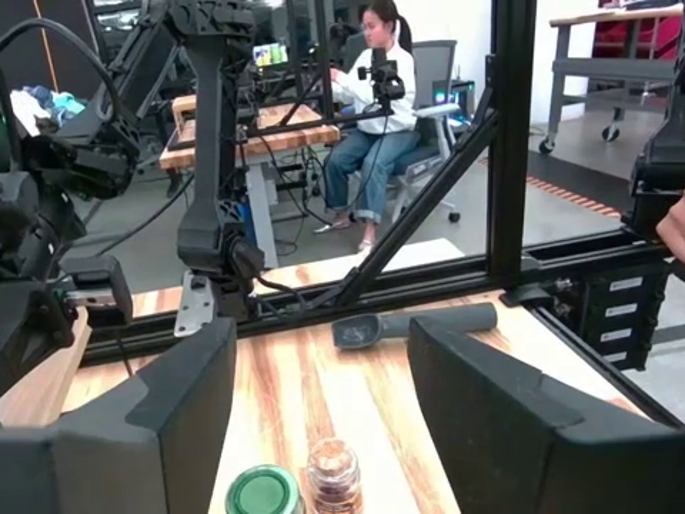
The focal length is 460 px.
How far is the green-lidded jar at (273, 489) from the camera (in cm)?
28.7
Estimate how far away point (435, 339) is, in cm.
9.1
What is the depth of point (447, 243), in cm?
77.0
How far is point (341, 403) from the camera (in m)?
0.487
